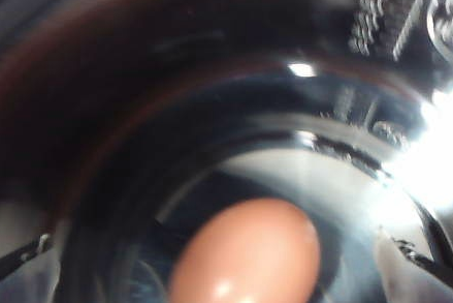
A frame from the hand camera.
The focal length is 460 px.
Question: Could you estimate how far the smooth brown egg is from the fingertips of the gripper?
Answer: 0.014 m.

